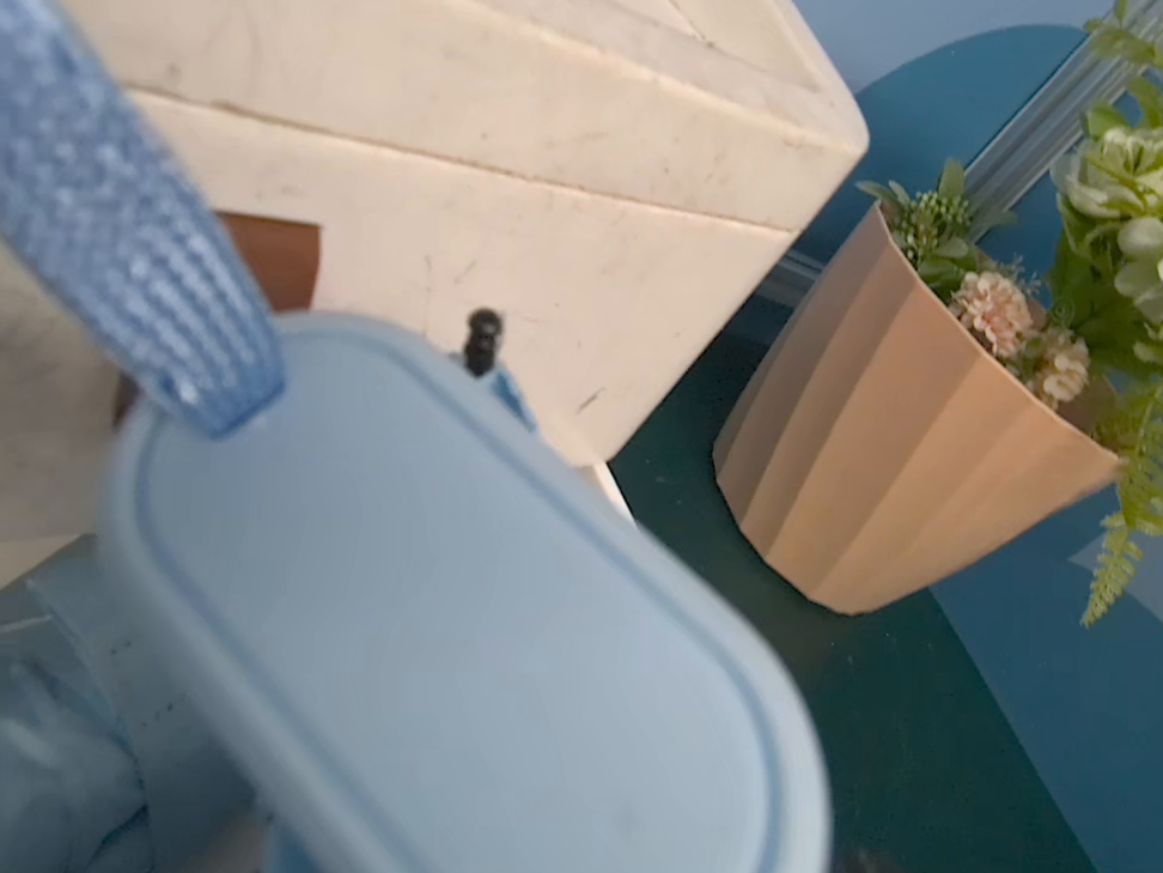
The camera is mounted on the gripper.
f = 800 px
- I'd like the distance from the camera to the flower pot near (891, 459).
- Estimated at 40.8 cm.
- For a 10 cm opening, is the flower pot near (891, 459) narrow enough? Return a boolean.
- False
